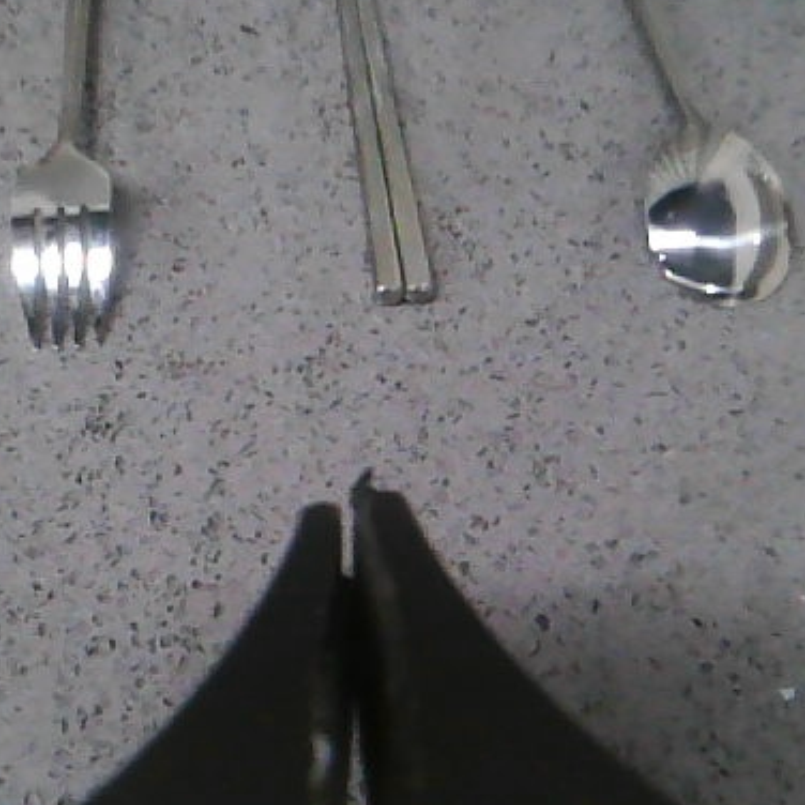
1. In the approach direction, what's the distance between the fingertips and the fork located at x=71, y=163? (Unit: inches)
6.2 inches
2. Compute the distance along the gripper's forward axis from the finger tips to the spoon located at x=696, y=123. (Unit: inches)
7.3 inches
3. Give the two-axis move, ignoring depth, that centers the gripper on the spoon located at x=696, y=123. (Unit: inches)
3.6 inches right; 0.5 inches up
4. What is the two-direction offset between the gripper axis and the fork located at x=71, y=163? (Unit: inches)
2.7 inches left; 0.3 inches up
